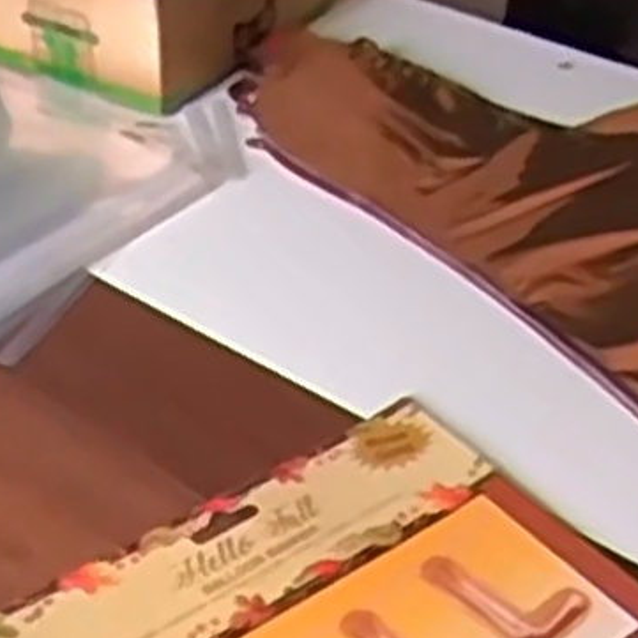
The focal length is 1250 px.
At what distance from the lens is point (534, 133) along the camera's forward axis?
0.653 m

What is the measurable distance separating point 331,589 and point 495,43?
0.437 metres

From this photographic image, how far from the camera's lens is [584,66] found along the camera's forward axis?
740 millimetres

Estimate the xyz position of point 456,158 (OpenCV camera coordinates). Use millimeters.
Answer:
(70, -82, 649)

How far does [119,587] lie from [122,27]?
32.6cm

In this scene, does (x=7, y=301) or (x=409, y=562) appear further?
(x=7, y=301)

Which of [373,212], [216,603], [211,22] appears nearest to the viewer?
[216,603]

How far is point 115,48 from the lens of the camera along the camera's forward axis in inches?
25.51

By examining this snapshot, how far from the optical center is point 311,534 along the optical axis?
0.443m

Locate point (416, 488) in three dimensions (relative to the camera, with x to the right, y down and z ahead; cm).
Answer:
(3.6, 6.3, 46.5)

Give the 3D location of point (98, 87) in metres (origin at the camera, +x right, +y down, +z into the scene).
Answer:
(-0.120, -0.125, 0.673)

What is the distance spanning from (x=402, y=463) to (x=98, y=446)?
0.116 m

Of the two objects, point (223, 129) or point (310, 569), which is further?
point (223, 129)

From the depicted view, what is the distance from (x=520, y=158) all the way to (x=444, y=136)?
0.041m

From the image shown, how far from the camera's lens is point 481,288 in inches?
22.25

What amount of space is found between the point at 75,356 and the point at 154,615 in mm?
148

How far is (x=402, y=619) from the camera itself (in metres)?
0.417

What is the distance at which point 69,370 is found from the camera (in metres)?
0.513

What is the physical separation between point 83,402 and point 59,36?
25.2cm

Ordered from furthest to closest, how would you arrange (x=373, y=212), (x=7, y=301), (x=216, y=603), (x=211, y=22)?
(x=211, y=22) → (x=373, y=212) → (x=7, y=301) → (x=216, y=603)

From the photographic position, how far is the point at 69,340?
530 millimetres

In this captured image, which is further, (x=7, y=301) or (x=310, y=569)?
(x=7, y=301)

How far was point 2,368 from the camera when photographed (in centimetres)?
50.8
